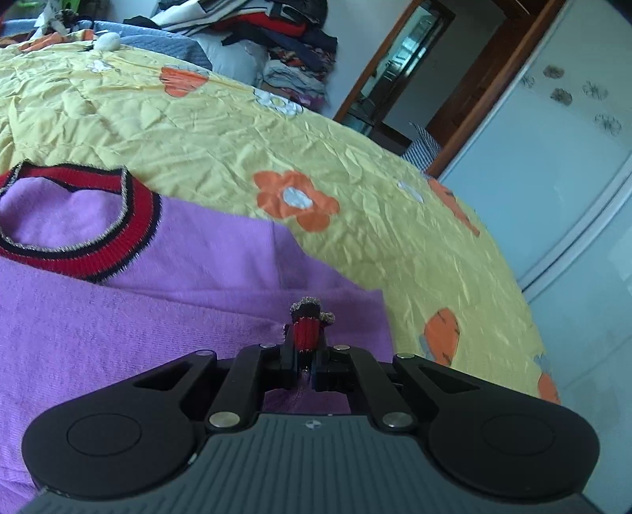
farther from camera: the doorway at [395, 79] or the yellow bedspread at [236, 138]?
the doorway

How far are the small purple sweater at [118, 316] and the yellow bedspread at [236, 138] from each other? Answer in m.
0.270 metres

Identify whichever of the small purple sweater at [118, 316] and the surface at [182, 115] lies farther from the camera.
the surface at [182, 115]

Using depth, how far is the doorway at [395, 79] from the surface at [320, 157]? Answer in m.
3.890 metres

